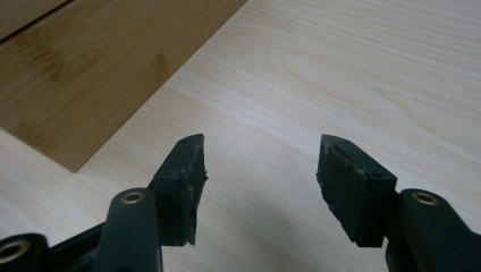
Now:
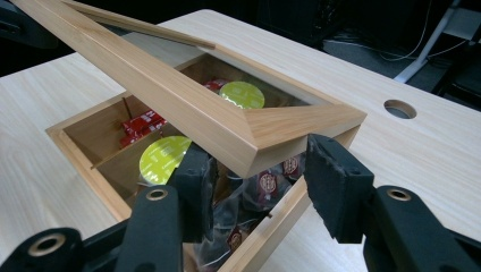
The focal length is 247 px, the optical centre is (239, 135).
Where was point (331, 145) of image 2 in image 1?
on the gripper
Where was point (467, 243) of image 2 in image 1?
on the gripper
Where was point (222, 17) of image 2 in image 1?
out of view
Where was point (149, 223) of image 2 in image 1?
on the gripper
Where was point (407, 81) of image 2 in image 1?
out of view
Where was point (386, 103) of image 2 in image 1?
out of view
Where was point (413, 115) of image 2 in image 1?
out of view
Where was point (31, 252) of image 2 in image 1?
on the gripper
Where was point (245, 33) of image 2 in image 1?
out of view
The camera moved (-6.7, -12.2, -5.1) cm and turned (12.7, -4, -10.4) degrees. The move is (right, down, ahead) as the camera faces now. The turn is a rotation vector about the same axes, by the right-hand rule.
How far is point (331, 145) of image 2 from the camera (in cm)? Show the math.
Same point in image 1: it moves with the camera, so can't triangulate
Depth by eye ≈ 8.7 cm
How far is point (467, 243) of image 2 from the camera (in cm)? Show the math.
Same point in image 1: it moves with the camera, so can't triangulate
Depth by eye ≈ 5.8 cm
